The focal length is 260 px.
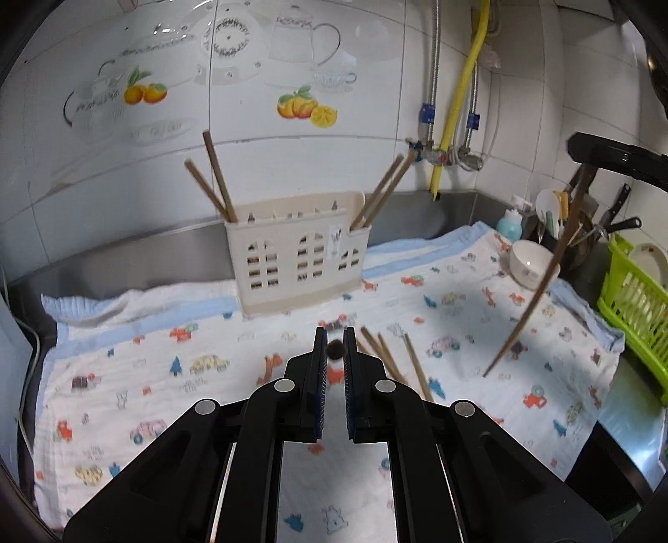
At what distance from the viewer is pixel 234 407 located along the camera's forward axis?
71 mm

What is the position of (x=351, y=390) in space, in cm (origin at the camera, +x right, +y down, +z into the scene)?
(0.5, 4.1, 8.1)

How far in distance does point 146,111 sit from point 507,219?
722 mm

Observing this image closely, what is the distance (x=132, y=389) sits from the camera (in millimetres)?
211

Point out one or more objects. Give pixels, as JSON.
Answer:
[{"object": "cloth", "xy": [125, 376]}]

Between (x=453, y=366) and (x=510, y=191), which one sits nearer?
(x=453, y=366)

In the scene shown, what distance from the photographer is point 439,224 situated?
59.7cm

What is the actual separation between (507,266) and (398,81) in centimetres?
45.2

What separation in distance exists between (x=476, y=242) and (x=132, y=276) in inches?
26.72

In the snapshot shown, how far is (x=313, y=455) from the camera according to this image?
19.5cm

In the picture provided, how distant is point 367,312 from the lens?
1.207 feet

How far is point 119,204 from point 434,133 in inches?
23.60

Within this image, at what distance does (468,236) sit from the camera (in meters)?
0.54

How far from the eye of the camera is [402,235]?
1.795 ft

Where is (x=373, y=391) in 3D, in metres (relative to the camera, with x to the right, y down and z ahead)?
(0.012, 0.039, 0.077)

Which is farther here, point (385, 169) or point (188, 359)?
point (385, 169)

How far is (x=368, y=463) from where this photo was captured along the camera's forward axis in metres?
0.19
